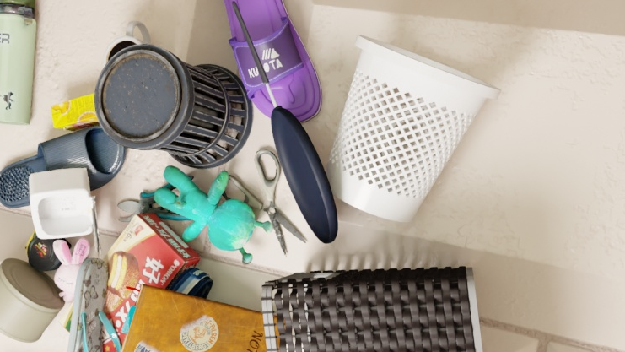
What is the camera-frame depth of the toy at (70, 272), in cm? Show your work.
Edge pixels: (65, 240), (65, 302)
Actual size parallel to the image plane ≈ 10.2 cm
Size in pixels = 302 − 240 = 62 px
Focal length ≈ 770 px
Distance = focal length × actual size ÷ size in pixels = 770 × 10.2 ÷ 62 = 126.7 cm
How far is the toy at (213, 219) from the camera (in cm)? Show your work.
Edge pixels: (157, 189), (270, 230)
Actual size parallel to the image plane ≈ 18.0 cm
Size in pixels = √((270 − 157)² + (230 − 189)²) = 120 px
Distance = focal length × actual size ÷ size in pixels = 770 × 18.0 ÷ 120 = 115.5 cm
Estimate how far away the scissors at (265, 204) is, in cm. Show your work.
Edge pixels: (232, 173), (288, 253)
Actual size parallel to the image plane ≈ 14.8 cm
Size in pixels = √((288 − 232)² + (253 − 173)²) = 98 px
Distance = focal length × actual size ÷ size in pixels = 770 × 14.8 ÷ 98 = 116.3 cm
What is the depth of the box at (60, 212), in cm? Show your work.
Edge pixels: (31, 174), (98, 256)
Actual size parallel to the image plane ≈ 16.7 cm
Size in pixels = √((98 − 31)² + (256 − 174)²) = 106 px
Distance = focal length × actual size ÷ size in pixels = 770 × 16.7 ÷ 106 = 121.3 cm
